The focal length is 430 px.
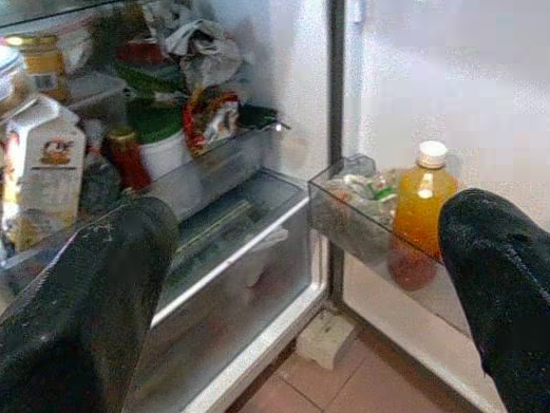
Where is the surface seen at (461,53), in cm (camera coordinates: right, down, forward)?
(20.8, -17.0, 47.4)

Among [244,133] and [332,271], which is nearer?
[244,133]

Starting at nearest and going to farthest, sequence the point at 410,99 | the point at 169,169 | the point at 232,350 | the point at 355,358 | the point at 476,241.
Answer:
the point at 476,241 → the point at 410,99 → the point at 169,169 → the point at 232,350 → the point at 355,358

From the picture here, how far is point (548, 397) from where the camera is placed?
0.06 m

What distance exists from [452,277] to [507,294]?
2.2 centimetres

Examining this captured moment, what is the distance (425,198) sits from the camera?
18.54 inches

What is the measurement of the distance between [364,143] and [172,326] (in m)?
0.39

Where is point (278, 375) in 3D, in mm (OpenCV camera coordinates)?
(6, 353, 910)

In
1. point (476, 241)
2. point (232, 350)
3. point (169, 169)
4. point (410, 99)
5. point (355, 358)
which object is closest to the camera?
point (476, 241)

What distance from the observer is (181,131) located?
0.66 meters

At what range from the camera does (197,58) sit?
667mm

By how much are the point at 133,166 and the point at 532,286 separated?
1.991 feet

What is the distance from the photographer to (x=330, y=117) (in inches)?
26.32

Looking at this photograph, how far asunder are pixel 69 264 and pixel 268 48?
673 mm

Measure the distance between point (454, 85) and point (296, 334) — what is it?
0.60 m

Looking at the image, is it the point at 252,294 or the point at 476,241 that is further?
the point at 252,294

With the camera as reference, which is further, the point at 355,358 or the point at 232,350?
the point at 355,358

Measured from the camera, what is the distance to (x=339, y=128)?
0.67 meters

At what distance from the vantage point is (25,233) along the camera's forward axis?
0.53 metres

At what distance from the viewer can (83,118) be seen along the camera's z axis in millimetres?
586

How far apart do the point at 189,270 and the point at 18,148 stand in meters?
0.28

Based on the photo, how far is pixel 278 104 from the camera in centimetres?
73.1

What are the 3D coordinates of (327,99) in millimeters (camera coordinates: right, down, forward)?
(80, -163, 656)
